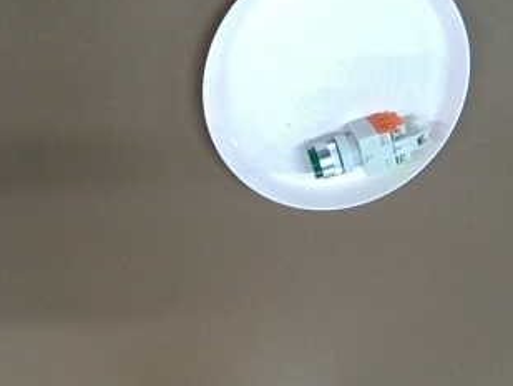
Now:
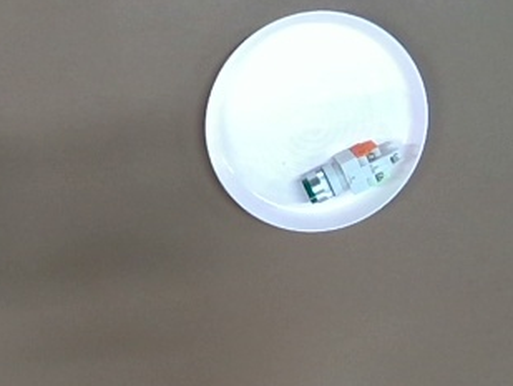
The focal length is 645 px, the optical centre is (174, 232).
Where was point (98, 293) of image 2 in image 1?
[49, 250]
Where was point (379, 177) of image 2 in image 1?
[399, 159]
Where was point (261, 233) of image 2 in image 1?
[249, 204]
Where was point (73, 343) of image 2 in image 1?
[14, 302]
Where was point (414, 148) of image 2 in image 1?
[441, 128]
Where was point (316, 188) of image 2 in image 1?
[324, 162]
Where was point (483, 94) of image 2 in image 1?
out of view
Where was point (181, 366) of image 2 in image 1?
[136, 336]
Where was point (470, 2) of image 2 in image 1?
out of view
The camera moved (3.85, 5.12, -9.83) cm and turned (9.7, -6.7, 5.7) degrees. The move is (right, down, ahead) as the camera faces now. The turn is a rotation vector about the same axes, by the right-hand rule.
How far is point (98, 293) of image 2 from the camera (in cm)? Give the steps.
Match in image 1: (49, 250)
Lens distortion: small
Without the rotation = (49, 250) rotated by (-9.7, 6.7, -5.7) degrees = (132, 368)
Disparity in y = 368 - 293 = 75 px
Pixels from centre = 368 - 232 = 136 px
Depth = (focal length * move down - pixels from centre * move ahead) / disparity = (645 * 5.12 - 136 * (-9.83)) / 75 = (3302.4 - (-1336.88)) / 75 = 4639.28 / 75 = 61.9 cm
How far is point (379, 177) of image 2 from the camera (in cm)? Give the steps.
Match in image 1: (399, 159)
Lens distortion: small
Without the rotation = (399, 159) rotated by (-9.7, 6.7, -5.7) degrees = (482, 241)
Disparity in x = 482 - 379 = 103 px
Pixels from centre = 482 - 174 = 308 px
Depth = (focal length * move right - pixels from centre * move ahead) / disparity = (645 * 3.85 - 308 * (-9.83)) / 103 = (2483.25 - (-3027.64)) / 103 = 5510.89 / 103 = 53.5 cm
